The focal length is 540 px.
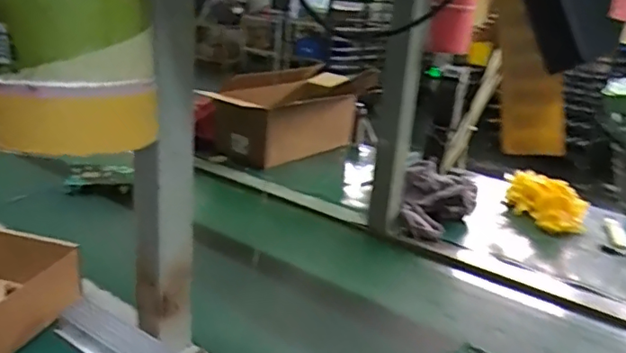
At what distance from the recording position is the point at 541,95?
1.054ft

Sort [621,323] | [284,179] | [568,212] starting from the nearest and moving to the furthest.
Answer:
[621,323] → [568,212] → [284,179]

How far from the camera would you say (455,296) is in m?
0.730

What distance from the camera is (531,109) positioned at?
328mm

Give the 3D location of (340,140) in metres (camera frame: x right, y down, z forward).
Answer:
(0.069, -0.089, 1.359)

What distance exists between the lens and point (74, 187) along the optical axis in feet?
3.102

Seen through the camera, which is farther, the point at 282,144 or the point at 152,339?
the point at 282,144

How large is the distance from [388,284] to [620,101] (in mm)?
394

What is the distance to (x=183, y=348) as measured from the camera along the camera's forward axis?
55.7 centimetres

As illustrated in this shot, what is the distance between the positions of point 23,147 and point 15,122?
0.057 feet

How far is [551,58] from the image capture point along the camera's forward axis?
27.8cm

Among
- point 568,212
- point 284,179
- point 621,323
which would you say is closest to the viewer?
point 621,323

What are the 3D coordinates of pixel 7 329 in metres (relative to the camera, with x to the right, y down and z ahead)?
(-0.283, 0.142, 0.503)

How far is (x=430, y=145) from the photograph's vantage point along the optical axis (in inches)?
42.15

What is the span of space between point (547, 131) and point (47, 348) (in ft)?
1.676

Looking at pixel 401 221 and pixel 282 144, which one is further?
pixel 282 144

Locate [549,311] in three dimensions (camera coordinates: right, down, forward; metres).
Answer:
(0.320, 0.182, 0.732)

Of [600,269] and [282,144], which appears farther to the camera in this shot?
[282,144]

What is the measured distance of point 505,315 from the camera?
704mm

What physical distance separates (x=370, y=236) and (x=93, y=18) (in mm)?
605

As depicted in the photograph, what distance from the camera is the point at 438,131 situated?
1060mm

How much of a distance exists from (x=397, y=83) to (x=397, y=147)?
101 millimetres

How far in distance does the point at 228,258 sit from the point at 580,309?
1.577ft
